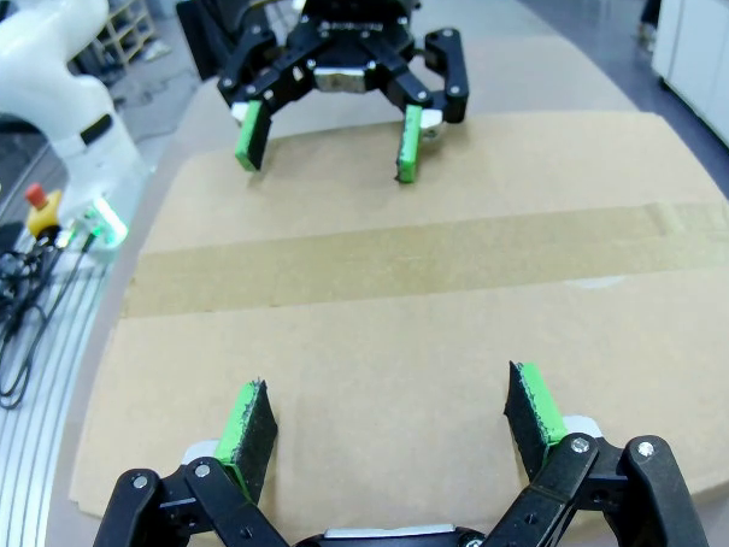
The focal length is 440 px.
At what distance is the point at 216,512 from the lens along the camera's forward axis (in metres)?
0.077

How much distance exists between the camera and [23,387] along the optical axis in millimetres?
470

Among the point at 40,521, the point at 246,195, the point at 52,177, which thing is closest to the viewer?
the point at 246,195

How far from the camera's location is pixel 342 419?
0.496 ft

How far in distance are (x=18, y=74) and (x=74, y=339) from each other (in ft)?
1.172

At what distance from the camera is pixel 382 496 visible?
13.0 cm

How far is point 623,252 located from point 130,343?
23.7cm

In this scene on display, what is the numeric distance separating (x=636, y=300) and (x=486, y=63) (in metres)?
0.500

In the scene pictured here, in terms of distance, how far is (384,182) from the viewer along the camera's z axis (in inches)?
9.16

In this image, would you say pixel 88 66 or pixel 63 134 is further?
pixel 88 66

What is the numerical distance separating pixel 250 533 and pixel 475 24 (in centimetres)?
343.3

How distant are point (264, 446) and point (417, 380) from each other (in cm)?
6.0

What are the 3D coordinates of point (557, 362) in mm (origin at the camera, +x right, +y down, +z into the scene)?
(71, 32, 149)

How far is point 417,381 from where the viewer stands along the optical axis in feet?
0.512

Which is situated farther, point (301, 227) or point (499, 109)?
point (499, 109)

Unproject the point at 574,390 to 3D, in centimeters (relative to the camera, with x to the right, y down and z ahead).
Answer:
(7.4, 4.1, 14.0)

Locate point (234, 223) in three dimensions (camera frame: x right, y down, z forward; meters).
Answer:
(-0.070, -0.027, 0.230)

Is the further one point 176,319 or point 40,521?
point 40,521

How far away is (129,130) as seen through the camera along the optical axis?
2.388 m

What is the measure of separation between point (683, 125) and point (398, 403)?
2.573m

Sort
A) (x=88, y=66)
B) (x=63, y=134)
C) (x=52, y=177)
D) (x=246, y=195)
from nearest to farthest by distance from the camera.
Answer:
(x=246, y=195) < (x=63, y=134) < (x=52, y=177) < (x=88, y=66)

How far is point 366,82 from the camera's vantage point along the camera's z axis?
0.252m

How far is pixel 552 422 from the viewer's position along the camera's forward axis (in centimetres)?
10.1
